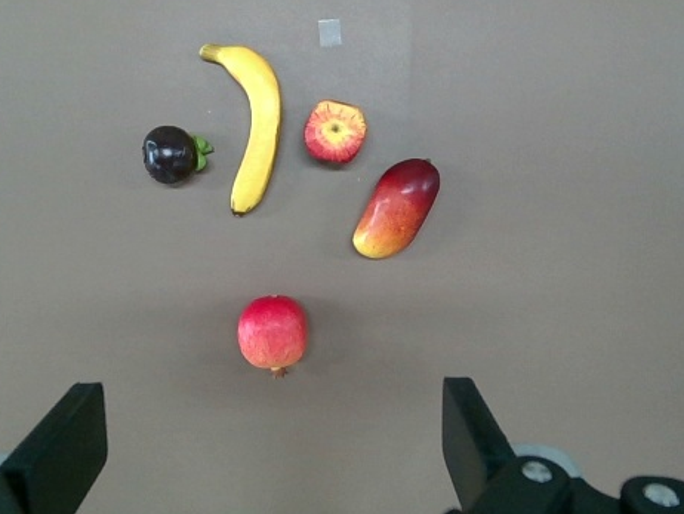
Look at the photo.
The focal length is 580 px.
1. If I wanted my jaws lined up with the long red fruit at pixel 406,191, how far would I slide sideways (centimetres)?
10.6 to the right
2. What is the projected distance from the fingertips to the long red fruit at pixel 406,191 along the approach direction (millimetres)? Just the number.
437
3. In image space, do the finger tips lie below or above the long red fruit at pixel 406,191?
below
